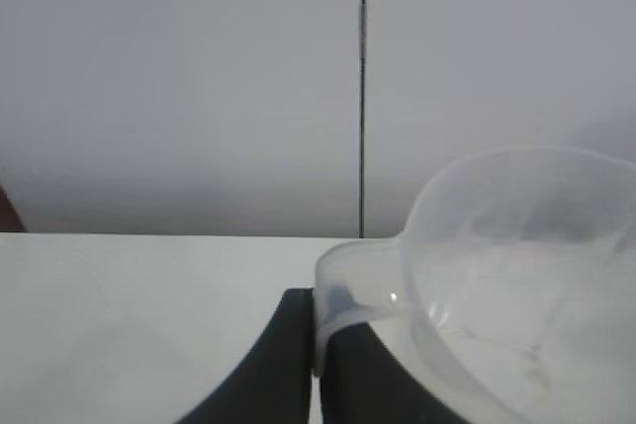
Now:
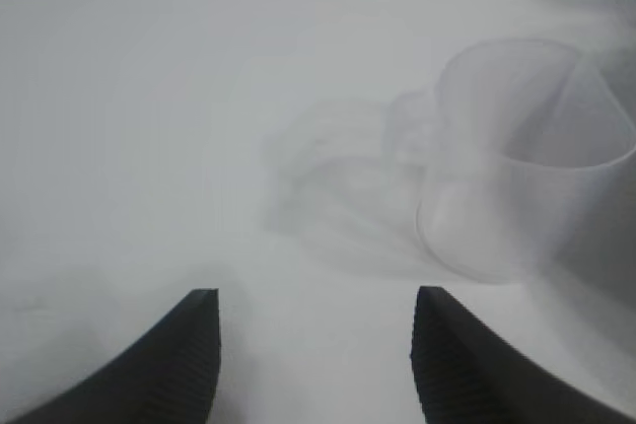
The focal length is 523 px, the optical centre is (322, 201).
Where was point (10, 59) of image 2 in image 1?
[79, 369]
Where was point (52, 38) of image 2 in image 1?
[117, 341]
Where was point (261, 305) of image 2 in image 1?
out of view
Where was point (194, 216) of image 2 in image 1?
out of view
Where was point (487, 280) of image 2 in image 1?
out of view
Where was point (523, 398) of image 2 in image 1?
on the gripper
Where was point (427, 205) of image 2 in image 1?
out of view
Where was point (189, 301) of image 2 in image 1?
on the gripper
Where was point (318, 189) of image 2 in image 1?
out of view
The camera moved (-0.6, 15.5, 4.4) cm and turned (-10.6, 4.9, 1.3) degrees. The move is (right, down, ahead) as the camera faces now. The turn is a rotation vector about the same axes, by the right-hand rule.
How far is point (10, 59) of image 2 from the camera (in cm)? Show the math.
Same point in image 1: (79, 369)
Lens distortion: small
With the camera's turn undone = (79, 369) rotated by (10.6, -4.9, -1.3) degrees = (37, 278)
Shift in y = 278 - 59 = 219 px
Pixels from centre = 278 - 201 = 77 px
Depth = (focal length · move down - pixels from centre · move ahead) / shift = (523 · 15.5 - 77 · 4.4) / 219 = (8106.5 - 338.8) / 219 = 7767.7 / 219 = 35.5 cm
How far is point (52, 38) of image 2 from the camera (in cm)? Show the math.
Same point in image 1: (117, 341)
Lens distortion: small
With the camera's turn undone = (117, 341) rotated by (10.6, -4.9, -1.3) degrees = (73, 249)
Shift in y = 249 - 38 = 211 px
Pixels from centre = 249 - 201 = 48 px
Depth = (focal length · move down - pixels from centre · move ahead) / shift = (523 · 15.5 - 48 · 4.4) / 211 = (8106.5 - 211.2) / 211 = 7895.3 / 211 = 37.4 cm
